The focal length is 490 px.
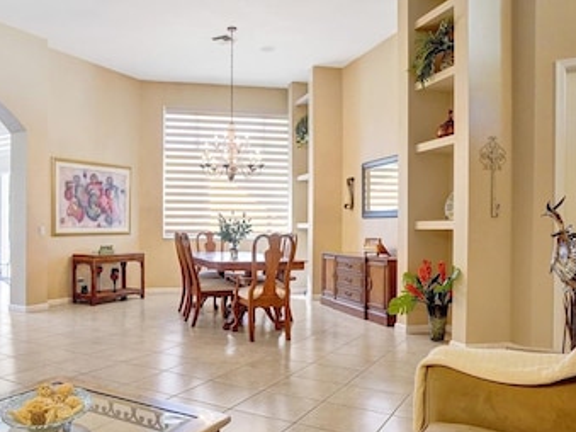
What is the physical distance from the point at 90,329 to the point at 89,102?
355 centimetres

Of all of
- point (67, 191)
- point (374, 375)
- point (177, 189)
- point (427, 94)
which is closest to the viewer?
point (374, 375)

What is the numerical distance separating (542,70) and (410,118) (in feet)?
4.00

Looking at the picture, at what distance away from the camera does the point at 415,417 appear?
1.91m

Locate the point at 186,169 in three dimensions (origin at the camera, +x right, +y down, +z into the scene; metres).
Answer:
(-1.73, -0.78, 8.06)

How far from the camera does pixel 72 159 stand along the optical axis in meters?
6.58

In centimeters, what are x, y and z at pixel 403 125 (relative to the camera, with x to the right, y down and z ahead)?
(117, -95, 546)

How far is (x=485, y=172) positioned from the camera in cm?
459

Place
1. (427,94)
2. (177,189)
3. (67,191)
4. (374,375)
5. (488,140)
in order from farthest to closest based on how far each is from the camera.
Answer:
1. (177,189)
2. (67,191)
3. (427,94)
4. (488,140)
5. (374,375)

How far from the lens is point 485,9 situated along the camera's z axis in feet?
15.2

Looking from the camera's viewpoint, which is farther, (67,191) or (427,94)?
(67,191)

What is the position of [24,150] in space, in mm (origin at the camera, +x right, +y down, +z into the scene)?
(-3369, -841, 5853)

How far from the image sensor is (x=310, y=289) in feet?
24.2

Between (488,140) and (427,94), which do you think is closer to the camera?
(488,140)

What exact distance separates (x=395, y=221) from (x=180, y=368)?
342cm

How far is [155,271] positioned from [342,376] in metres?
4.78

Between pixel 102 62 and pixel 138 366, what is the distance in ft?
16.2

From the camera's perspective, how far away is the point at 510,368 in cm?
185

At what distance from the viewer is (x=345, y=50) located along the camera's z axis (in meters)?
6.91

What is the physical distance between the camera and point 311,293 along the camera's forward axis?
7373mm

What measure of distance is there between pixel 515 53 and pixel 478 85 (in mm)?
474

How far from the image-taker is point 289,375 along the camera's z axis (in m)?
3.72

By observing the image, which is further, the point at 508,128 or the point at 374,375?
the point at 508,128
